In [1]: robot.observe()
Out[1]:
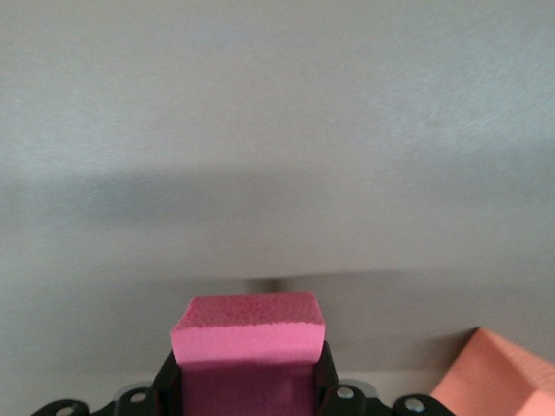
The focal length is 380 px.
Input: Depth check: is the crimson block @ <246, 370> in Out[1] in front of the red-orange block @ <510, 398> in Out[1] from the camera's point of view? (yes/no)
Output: yes
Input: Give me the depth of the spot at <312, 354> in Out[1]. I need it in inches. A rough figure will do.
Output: 5
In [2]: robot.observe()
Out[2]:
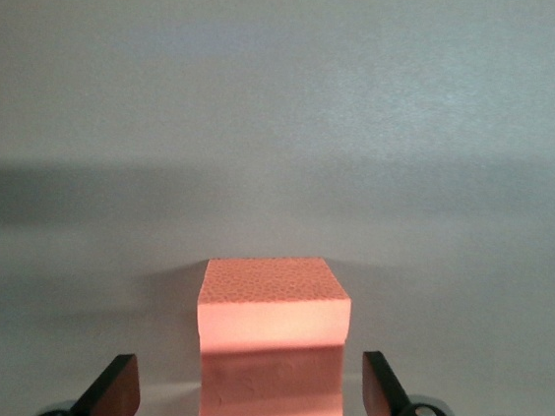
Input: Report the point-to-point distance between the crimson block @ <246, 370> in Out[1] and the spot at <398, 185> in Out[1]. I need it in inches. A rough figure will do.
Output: 5
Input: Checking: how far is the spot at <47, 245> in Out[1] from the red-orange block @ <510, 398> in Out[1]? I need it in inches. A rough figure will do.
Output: 11
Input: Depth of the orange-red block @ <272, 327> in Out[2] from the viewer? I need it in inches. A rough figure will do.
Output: 5
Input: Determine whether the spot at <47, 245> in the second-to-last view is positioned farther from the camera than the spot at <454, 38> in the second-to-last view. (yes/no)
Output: yes
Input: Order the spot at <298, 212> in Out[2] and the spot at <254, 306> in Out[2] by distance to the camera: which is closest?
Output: spot at <254, 306> in Out[2]
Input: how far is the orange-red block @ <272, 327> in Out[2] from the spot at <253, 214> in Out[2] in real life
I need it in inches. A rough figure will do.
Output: 3
